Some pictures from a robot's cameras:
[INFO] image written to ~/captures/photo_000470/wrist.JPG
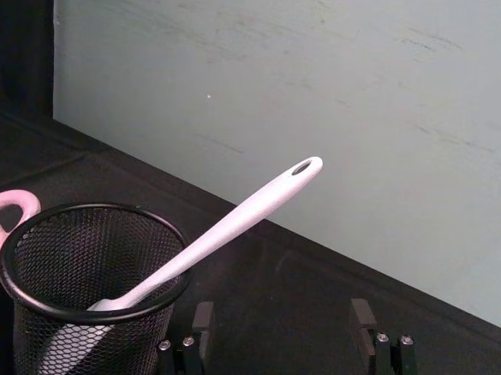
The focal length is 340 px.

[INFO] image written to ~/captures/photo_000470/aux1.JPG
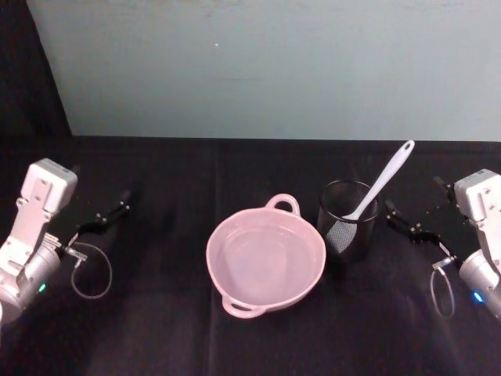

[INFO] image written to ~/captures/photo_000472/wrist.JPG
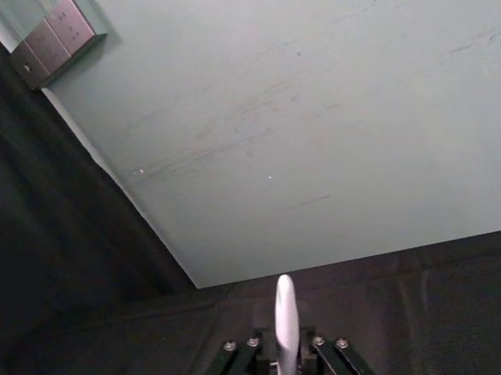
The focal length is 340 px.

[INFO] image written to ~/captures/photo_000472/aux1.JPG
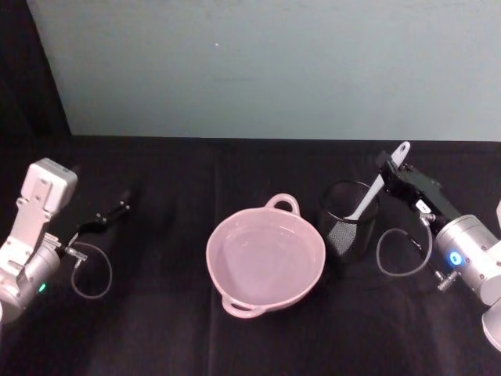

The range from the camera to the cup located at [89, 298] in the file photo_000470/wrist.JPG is 23.0 cm.
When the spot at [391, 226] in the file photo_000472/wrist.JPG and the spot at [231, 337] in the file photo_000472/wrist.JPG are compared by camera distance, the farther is the spot at [391, 226] in the file photo_000472/wrist.JPG.
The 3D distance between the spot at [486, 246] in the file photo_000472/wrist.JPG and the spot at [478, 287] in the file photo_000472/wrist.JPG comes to 5.7 cm.
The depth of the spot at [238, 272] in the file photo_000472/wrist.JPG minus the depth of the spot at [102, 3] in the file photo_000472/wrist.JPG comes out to 27.1 cm.
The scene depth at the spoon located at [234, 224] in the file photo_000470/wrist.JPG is 16.2 cm.
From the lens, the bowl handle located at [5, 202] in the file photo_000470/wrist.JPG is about 23.0 cm away.
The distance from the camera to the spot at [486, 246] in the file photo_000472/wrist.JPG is 34.9 cm.
